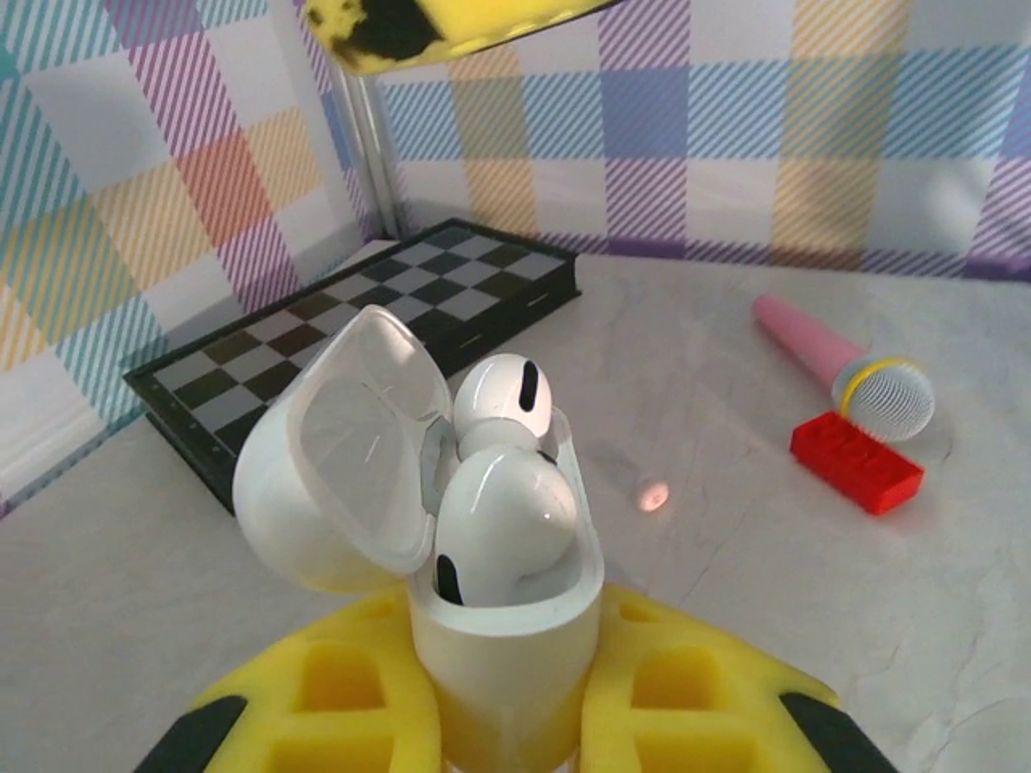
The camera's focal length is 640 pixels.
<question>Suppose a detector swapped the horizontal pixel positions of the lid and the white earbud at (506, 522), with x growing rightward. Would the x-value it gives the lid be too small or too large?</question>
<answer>too large</answer>
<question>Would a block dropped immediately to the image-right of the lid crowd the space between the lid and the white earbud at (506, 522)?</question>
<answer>yes</answer>
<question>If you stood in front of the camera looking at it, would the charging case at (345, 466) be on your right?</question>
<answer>yes</answer>
